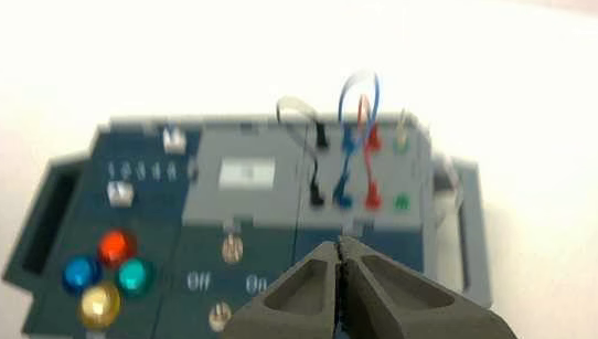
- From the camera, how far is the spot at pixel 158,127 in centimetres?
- 45.3 centimeters.
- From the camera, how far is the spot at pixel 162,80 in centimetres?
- 61.3 centimeters.
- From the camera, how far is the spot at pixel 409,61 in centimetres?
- 57.0 centimeters.
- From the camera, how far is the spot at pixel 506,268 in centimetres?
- 42.1 centimeters.
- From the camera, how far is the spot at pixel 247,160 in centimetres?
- 42.1 centimeters.
